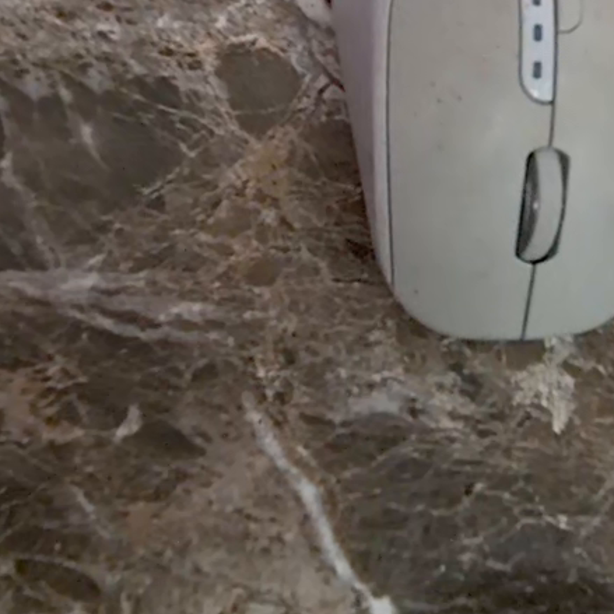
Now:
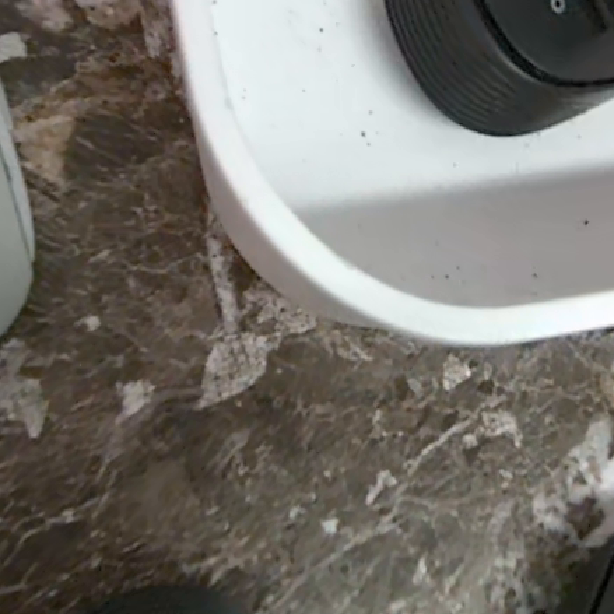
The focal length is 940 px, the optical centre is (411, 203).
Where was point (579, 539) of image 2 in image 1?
out of view
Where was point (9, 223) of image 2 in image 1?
out of view
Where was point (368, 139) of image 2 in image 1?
out of view
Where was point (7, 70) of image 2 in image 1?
out of view
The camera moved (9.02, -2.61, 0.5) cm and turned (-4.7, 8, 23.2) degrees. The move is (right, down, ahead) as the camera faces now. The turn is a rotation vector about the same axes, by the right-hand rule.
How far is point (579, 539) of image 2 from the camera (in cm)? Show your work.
In image 1: out of view, so can't triangulate
Depth by eye ~ 22.4 cm
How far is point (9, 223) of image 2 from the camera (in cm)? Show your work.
In image 1: out of view, so can't triangulate
Depth by eye ~ 17.3 cm
